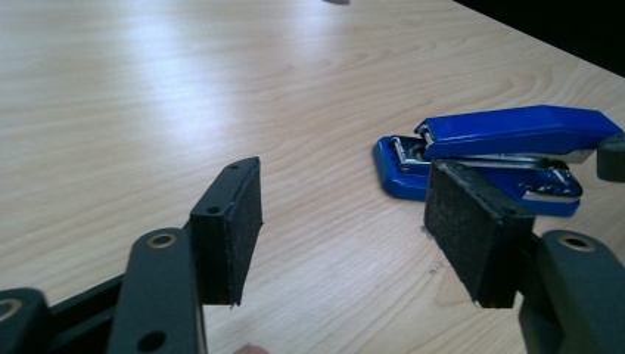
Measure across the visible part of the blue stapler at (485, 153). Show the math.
Real size ≈ 12.0 cm
Opposite edges: (377, 143), (578, 163)
Size in pixels = sqrt((578 - 377)^2 + (163 - 143)^2) = 202 px
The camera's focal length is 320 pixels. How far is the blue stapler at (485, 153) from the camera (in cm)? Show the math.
Depth = focal length * real size / size in pixels = 320 * 12.0 / 202 = 19.0 cm
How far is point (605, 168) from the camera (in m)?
0.177
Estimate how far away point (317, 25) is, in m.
0.377
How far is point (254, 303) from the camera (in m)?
0.136
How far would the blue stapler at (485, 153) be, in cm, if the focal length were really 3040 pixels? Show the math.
Depth = focal length * real size / size in pixels = 3040 * 12.0 / 202 = 180.6 cm
